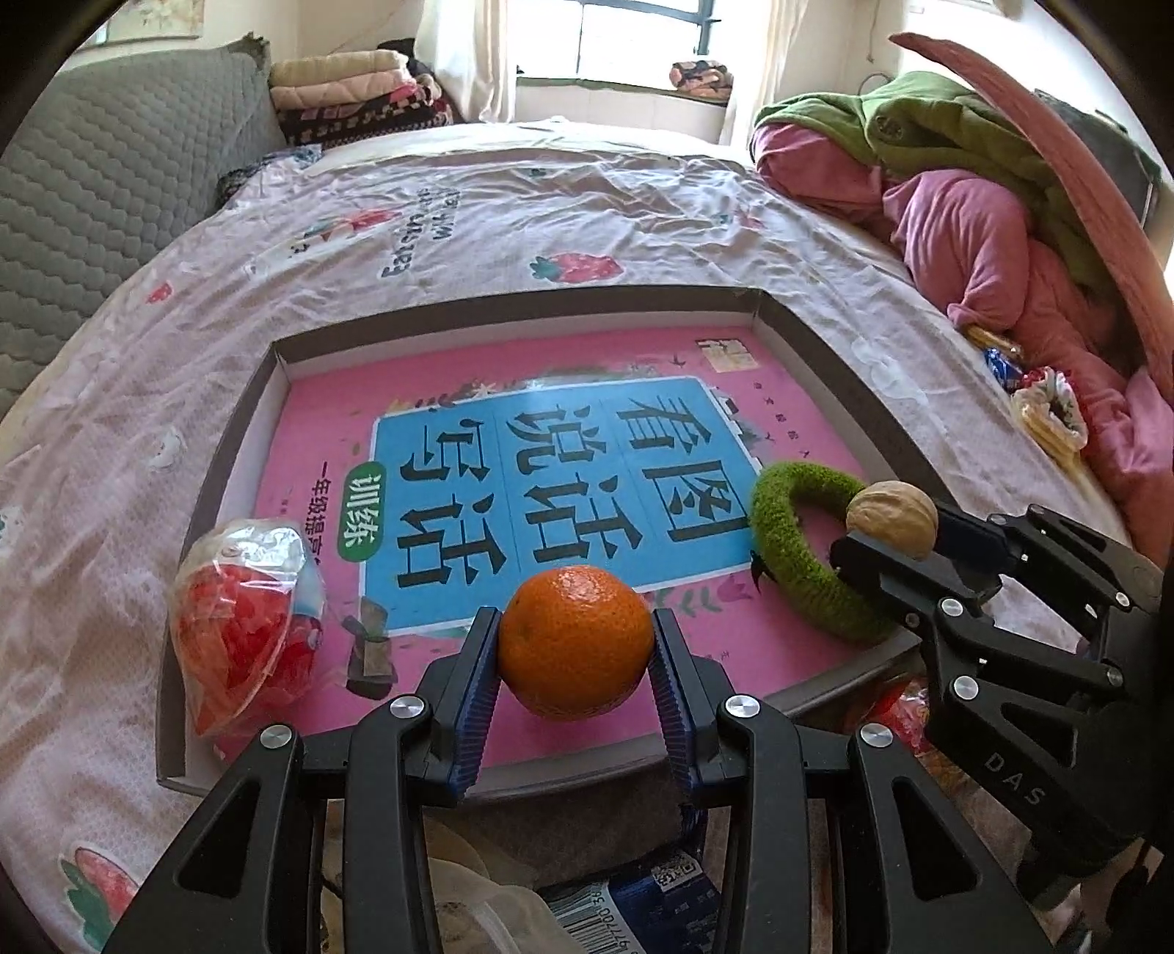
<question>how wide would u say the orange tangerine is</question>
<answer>3.7 cm</answer>
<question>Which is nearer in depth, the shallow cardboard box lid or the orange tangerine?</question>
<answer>the orange tangerine</answer>
